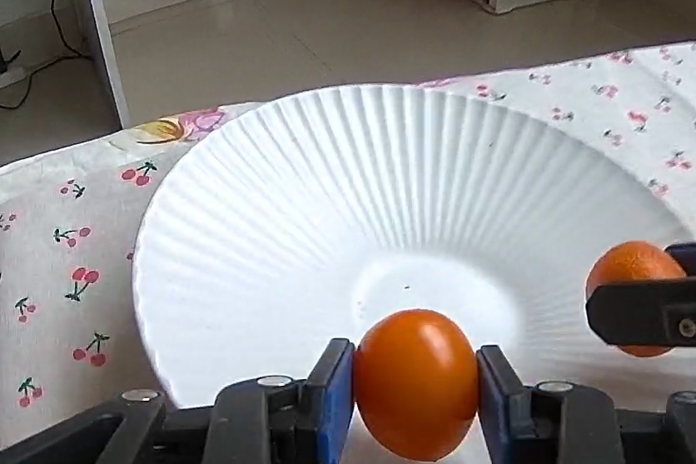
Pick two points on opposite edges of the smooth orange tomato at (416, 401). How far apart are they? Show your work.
Real span ≈ 3.6 cm
Edges: (416, 309), (416, 461)
Span in pixels = 461 - 309 = 152 px
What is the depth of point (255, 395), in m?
0.099
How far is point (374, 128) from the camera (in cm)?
25.1
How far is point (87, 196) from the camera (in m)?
0.261
